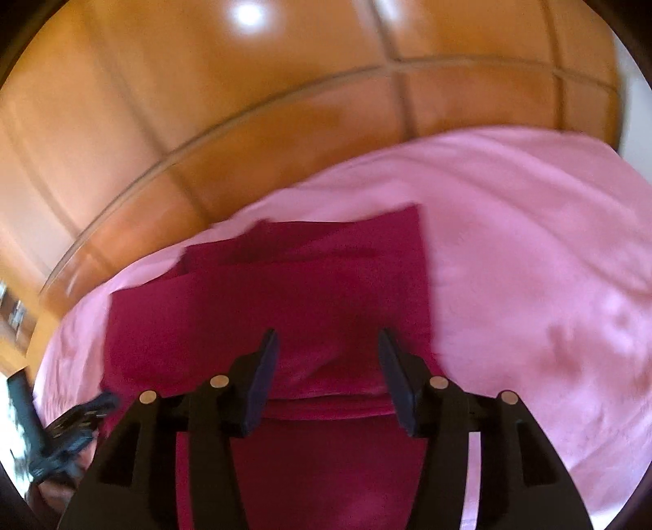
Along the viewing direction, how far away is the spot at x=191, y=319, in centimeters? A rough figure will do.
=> about 21cm
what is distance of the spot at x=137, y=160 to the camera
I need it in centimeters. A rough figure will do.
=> about 31cm
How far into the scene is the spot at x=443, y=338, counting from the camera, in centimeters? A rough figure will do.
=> about 17cm
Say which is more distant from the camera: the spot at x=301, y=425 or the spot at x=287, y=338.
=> the spot at x=287, y=338
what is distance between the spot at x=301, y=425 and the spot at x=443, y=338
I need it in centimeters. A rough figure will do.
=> about 12cm
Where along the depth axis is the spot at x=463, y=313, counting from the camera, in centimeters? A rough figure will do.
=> about 17cm
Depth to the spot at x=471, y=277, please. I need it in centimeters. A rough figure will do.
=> about 19cm
